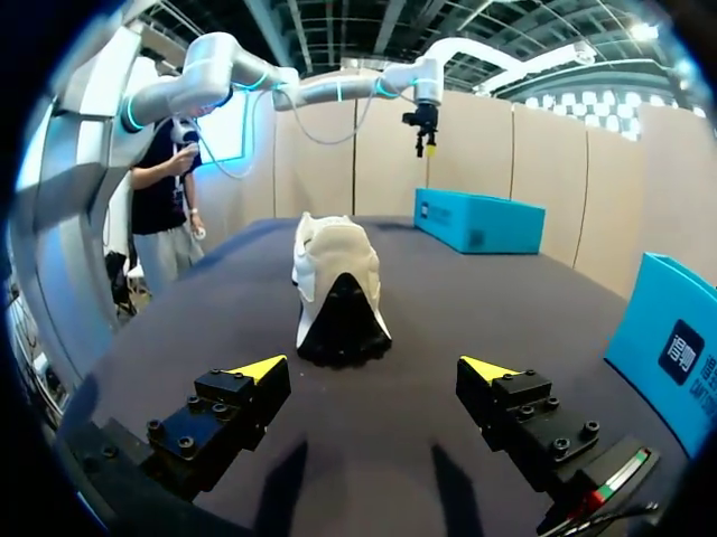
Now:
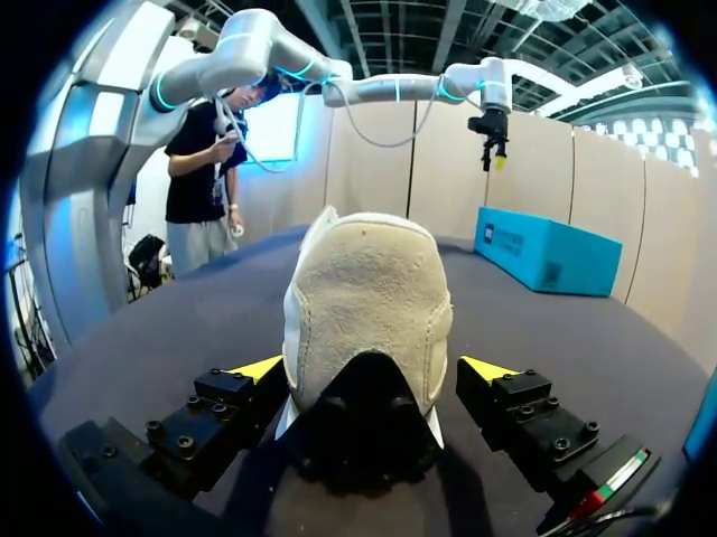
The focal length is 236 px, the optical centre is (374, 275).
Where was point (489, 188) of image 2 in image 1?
[429, 168]
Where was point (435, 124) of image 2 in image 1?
[374, 117]
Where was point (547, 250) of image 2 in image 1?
[469, 220]
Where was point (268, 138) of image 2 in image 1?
[217, 137]
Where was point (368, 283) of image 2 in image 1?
[340, 246]
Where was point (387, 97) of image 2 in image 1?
[329, 98]
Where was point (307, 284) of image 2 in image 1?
[316, 250]
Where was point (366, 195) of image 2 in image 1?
[314, 184]
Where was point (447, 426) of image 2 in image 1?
[393, 331]
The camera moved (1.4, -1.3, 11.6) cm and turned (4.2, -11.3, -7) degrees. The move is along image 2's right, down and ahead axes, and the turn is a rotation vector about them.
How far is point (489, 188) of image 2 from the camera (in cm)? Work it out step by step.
Same point in image 1: (429, 168)
Lens distortion: too large to triangulate
Depth ≈ 171.3 cm
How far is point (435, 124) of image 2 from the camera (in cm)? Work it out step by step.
Same point in image 1: (374, 117)
Lens distortion: too large to triangulate
Depth ≈ 143.8 cm
